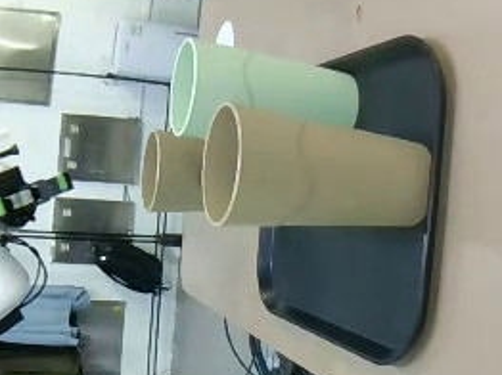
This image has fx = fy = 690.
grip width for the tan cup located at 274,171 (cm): 7
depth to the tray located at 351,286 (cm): 61
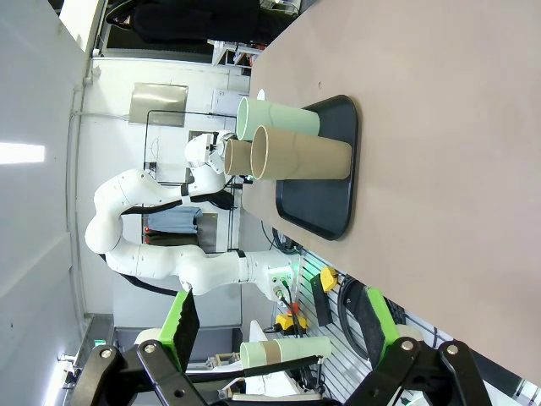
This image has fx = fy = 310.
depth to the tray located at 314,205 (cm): 62
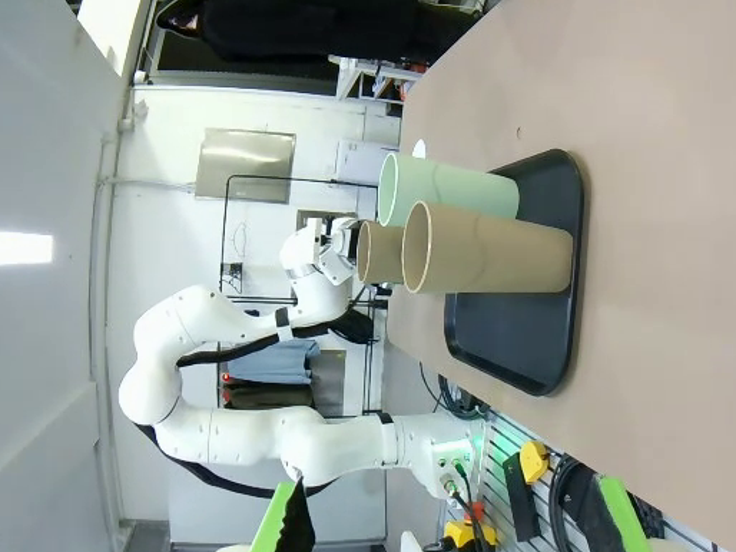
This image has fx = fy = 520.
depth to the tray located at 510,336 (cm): 63
